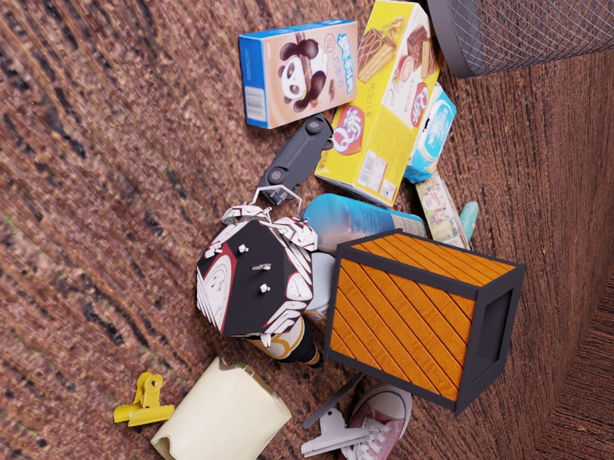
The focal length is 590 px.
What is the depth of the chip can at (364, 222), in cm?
78.5
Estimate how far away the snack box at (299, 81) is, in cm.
61.3
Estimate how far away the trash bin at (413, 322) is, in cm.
68.0
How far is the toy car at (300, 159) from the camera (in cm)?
63.9
